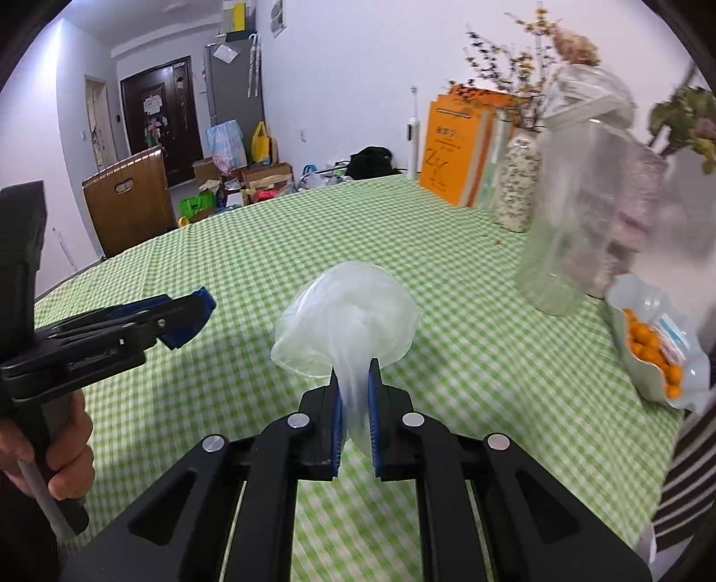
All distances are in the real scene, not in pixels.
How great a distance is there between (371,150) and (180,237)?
64.9 cm

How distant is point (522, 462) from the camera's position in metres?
0.052

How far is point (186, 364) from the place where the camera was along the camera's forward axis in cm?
23.3

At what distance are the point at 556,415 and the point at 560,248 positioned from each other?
0.584ft

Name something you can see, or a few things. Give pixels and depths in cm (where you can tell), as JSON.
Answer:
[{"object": "plastic bag", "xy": [345, 325], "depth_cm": 13.3}, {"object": "clear jar", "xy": [582, 224]}, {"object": "snack packet", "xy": [672, 341]}, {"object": "table", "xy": [470, 358], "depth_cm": 23.8}]

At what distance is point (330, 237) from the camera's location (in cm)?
40.7

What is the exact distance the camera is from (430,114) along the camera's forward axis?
48.9 cm

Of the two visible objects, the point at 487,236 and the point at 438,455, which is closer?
the point at 438,455

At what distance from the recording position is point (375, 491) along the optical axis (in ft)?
0.507

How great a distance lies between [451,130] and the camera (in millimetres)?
457

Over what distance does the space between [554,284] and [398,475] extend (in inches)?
12.10

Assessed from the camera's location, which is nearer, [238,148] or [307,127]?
[307,127]

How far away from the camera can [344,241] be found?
1.301ft

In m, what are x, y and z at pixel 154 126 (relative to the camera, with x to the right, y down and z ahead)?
(-2.974, -2.499, 2.642)

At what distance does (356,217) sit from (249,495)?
451mm

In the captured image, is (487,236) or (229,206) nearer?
(487,236)

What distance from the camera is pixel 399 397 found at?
9.3 cm

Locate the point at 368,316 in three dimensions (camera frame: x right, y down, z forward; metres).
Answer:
(0.006, 0.010, 0.143)
